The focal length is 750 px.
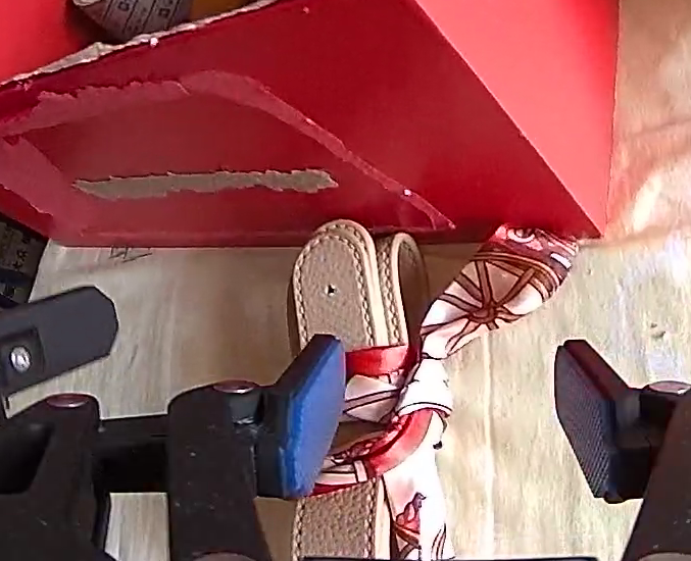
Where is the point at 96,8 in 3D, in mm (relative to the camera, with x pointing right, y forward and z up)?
(-131, 358, 133)

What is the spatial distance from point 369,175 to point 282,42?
0.064 m

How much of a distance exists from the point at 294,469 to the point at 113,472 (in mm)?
25

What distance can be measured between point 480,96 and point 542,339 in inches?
3.68

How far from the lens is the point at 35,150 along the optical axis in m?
0.255

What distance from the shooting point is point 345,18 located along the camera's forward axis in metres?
0.146

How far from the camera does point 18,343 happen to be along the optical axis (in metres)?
0.154

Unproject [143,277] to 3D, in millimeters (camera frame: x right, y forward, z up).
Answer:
(-94, 348, -1)

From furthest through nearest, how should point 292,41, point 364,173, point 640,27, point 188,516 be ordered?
1. point 640,27
2. point 364,173
3. point 292,41
4. point 188,516

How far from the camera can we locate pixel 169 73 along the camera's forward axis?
18.2cm

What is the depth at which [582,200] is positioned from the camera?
21.0 centimetres

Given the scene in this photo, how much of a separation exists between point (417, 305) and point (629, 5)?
0.435 ft

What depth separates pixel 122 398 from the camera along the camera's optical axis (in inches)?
12.96

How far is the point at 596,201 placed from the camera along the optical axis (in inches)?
8.72

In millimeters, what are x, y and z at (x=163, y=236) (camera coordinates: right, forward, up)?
(-80, 328, 18)

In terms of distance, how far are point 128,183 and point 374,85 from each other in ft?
0.424

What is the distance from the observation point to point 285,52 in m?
0.162

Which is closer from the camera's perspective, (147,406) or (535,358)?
(535,358)

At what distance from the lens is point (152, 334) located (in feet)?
1.085

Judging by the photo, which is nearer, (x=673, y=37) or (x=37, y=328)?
(x=37, y=328)

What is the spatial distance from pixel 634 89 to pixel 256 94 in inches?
5.22

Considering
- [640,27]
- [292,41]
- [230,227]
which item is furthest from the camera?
[230,227]

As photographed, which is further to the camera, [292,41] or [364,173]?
[364,173]
